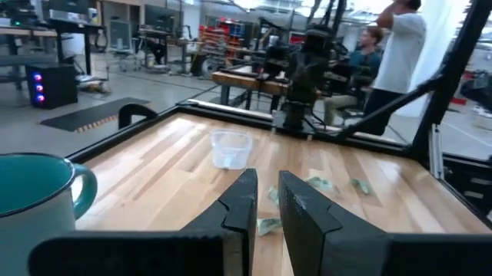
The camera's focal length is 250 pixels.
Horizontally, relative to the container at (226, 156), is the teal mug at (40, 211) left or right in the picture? Left
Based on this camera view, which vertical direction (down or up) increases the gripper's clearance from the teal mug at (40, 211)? Up
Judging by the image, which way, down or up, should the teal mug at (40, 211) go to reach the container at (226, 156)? Up
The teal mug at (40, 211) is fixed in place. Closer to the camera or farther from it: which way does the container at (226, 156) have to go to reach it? Closer
